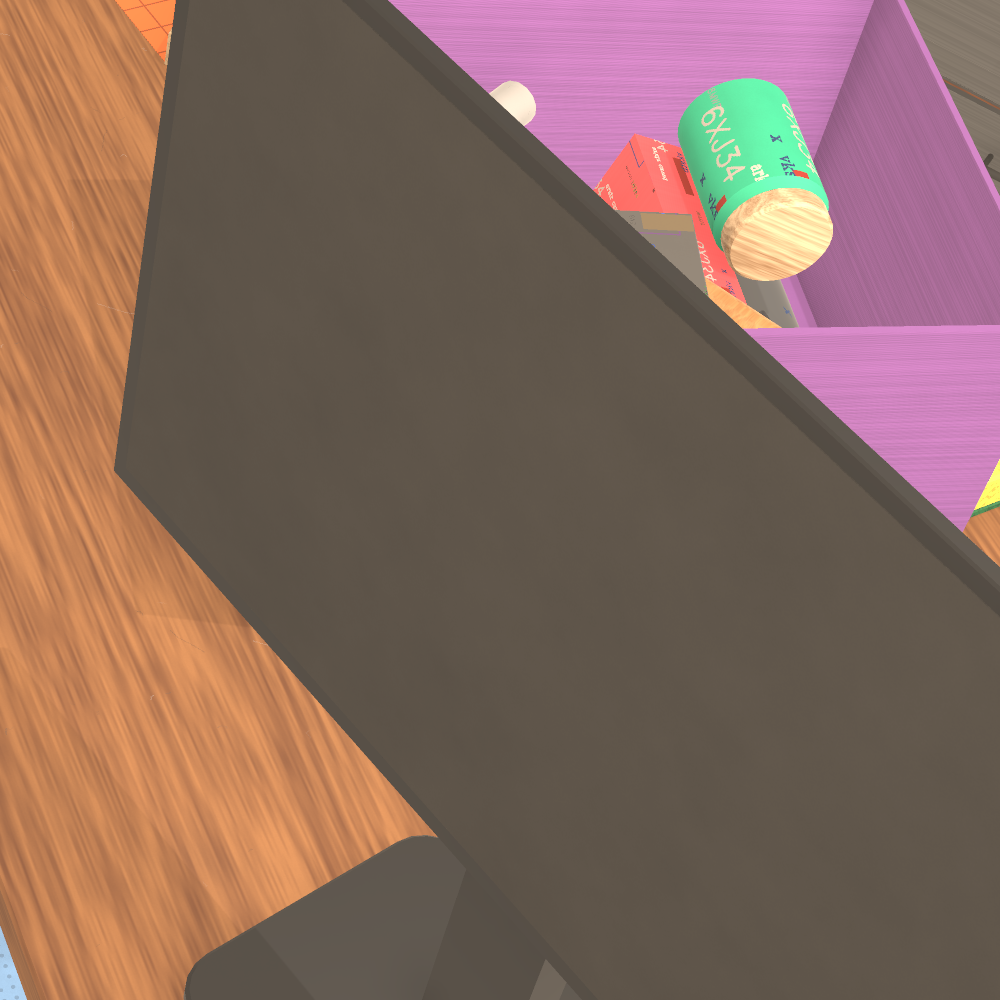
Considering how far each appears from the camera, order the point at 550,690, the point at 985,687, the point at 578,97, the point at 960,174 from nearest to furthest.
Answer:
the point at 985,687
the point at 550,690
the point at 960,174
the point at 578,97

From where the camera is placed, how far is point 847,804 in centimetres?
90.0

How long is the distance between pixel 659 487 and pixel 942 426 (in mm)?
502

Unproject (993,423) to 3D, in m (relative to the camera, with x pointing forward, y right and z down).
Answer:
(1.387, 0.266, -0.041)

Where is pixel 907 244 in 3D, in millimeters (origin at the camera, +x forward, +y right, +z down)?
(1504, 238, -149)

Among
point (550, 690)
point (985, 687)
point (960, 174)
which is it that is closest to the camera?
point (985, 687)

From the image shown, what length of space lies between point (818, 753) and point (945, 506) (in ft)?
1.828

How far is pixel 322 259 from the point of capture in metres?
1.023

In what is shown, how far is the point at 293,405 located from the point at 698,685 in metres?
0.240

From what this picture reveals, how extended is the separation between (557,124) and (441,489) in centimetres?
58.4

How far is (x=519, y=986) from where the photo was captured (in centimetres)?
115.1

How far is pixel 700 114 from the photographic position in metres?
1.472

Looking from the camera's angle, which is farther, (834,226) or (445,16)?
(834,226)

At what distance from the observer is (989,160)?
3.211m

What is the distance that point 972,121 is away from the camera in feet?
10.519

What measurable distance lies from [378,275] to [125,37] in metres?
0.752

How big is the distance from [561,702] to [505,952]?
0.182m

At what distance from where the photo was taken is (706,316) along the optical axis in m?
0.858

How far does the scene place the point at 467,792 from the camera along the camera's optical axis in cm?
109.9

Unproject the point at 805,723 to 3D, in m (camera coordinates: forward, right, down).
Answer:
(0.901, 0.107, 0.078)

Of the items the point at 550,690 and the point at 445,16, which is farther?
the point at 445,16

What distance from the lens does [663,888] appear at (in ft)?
3.318
